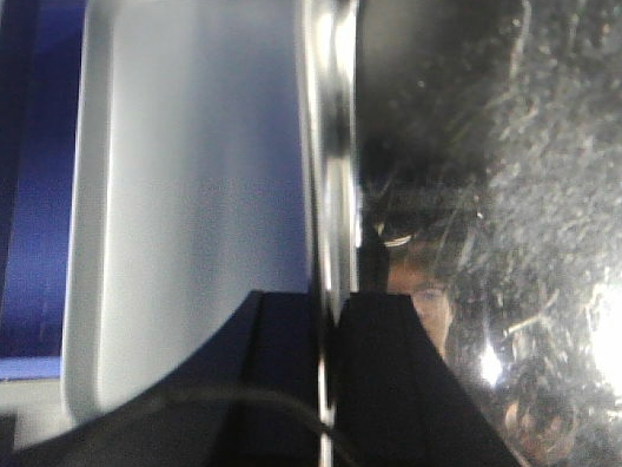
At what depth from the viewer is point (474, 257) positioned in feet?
0.513

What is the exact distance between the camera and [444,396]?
81 mm

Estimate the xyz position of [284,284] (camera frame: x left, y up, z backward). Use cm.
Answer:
(1.2, -2.4, -26.9)

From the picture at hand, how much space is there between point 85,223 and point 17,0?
118mm

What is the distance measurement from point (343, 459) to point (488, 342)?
0.317 ft

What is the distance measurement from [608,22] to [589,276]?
6.7 cm

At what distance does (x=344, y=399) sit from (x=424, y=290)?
8.1 centimetres

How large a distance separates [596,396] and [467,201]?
0.209 feet

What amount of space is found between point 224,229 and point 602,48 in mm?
177

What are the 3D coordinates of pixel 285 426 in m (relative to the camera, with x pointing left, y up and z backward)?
(0.003, -0.025, -0.076)

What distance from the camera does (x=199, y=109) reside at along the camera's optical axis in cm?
28.7

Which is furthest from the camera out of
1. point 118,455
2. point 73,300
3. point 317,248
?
point 73,300

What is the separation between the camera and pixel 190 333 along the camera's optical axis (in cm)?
26.7

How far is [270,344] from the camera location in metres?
0.095

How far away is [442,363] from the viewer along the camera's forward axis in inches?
3.53

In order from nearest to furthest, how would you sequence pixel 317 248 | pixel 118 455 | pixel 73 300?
pixel 118 455, pixel 317 248, pixel 73 300

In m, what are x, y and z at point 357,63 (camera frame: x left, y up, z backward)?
(-0.012, 0.045, -0.150)

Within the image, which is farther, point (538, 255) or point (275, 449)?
point (538, 255)

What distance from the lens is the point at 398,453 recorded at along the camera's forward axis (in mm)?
69

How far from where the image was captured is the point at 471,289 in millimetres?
157

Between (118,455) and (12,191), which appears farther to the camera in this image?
(12,191)

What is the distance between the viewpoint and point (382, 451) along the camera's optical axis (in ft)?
0.227

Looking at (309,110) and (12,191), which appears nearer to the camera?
(309,110)
